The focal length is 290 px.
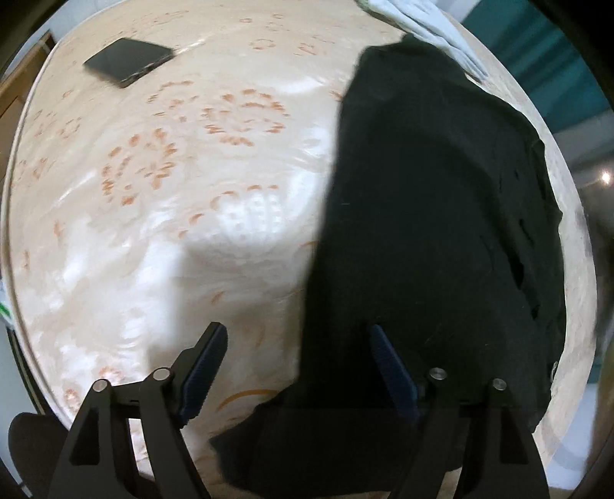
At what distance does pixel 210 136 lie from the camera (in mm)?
176

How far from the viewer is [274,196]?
0.547 ft

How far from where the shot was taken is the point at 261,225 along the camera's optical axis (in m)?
0.162

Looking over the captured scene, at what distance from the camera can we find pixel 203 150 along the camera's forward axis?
0.566ft

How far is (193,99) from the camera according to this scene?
0.612 feet

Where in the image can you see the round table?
(238,245)

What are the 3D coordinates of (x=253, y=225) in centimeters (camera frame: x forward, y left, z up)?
(16.2, 3.4, 2.6)

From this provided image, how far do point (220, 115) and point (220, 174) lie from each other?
0.203 feet

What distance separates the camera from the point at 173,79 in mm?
191

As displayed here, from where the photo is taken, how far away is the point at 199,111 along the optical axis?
7.22 inches

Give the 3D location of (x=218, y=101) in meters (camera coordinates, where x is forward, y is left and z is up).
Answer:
(0.188, 0.077, 0.141)

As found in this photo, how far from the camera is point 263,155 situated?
0.576 ft
